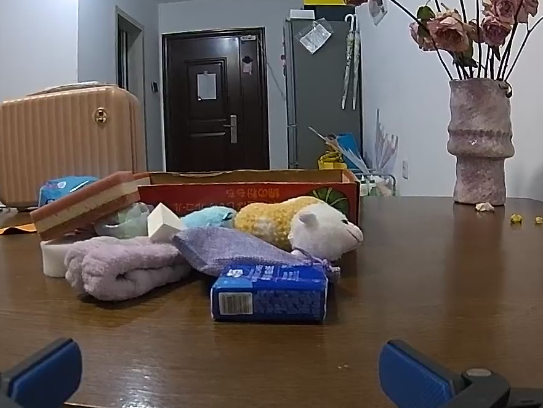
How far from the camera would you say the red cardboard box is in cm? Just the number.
51.2
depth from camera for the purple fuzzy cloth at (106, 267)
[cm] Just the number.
32.9
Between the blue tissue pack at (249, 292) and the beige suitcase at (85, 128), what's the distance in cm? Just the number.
65.7
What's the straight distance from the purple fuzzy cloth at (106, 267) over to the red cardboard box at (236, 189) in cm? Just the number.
22.0
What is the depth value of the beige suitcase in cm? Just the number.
83.0
